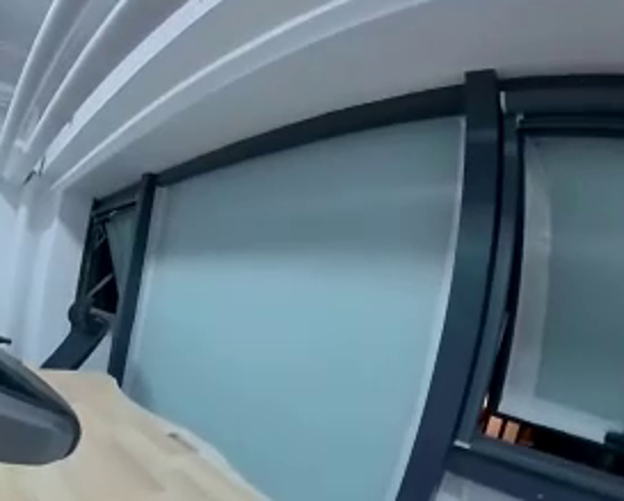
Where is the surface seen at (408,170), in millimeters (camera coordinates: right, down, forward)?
(246, -207, 924)

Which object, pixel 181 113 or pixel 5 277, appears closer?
pixel 181 113

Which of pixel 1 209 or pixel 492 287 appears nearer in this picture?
pixel 492 287

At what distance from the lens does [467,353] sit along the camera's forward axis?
26.44 inches

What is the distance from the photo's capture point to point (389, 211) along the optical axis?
923 mm

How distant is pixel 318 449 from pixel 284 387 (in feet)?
0.679

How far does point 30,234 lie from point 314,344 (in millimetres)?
2194

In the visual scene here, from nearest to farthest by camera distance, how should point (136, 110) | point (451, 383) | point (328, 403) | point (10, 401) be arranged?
1. point (10, 401)
2. point (451, 383)
3. point (328, 403)
4. point (136, 110)

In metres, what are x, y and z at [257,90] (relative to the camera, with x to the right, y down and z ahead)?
(-0.136, -0.451, 0.962)

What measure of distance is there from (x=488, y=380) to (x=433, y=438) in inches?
6.34

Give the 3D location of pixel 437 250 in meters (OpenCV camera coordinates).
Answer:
(0.296, -0.007, 0.835)

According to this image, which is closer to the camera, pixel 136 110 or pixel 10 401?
pixel 10 401

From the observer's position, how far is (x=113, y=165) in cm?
149.1

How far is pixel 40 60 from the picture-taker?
1.054m

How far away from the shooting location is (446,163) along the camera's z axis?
0.873 m

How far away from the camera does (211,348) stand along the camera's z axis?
1148 mm

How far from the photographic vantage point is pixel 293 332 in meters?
0.984

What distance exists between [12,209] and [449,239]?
2677 millimetres

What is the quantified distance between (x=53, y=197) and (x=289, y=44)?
196.3cm

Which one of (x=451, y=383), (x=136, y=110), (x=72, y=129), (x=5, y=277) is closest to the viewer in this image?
(x=451, y=383)

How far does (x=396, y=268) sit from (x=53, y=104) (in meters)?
1.475

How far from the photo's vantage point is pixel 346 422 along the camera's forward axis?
32.63 inches

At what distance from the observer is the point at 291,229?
3.537 feet
